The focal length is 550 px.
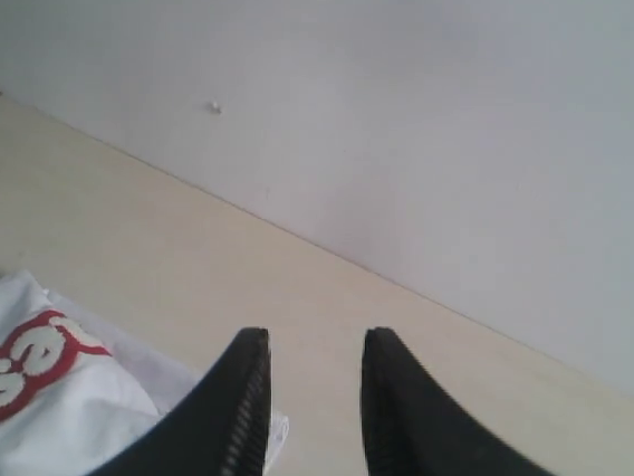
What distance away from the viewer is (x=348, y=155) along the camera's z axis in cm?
61.2

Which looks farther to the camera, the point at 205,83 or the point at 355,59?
the point at 205,83

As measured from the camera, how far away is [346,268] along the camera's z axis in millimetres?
677

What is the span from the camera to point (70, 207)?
676 millimetres

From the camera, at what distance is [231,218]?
717mm

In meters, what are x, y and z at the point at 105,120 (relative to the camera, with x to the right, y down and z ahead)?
(-0.303, -0.169, 0.787)

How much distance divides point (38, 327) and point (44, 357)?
0.032 m

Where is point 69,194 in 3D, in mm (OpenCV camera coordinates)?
(-312, -55, 696)

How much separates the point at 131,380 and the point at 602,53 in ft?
1.532

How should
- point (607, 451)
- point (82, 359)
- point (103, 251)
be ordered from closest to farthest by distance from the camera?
point (82, 359), point (607, 451), point (103, 251)

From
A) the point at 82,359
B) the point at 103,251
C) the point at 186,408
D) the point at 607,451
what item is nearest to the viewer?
the point at 186,408

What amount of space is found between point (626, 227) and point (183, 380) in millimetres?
414

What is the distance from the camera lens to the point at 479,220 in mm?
573

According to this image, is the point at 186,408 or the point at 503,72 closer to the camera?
the point at 186,408

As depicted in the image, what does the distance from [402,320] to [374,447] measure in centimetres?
52.8

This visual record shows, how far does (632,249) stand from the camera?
1.676 feet

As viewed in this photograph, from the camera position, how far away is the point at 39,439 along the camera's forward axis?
39.9 centimetres

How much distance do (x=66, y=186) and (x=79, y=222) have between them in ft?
0.270

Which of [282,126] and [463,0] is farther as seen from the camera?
[282,126]

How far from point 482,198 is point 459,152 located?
5.4 cm

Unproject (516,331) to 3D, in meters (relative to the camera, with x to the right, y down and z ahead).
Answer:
(0.222, 0.103, 0.622)

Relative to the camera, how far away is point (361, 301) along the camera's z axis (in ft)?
2.088

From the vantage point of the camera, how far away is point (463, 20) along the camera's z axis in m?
0.481
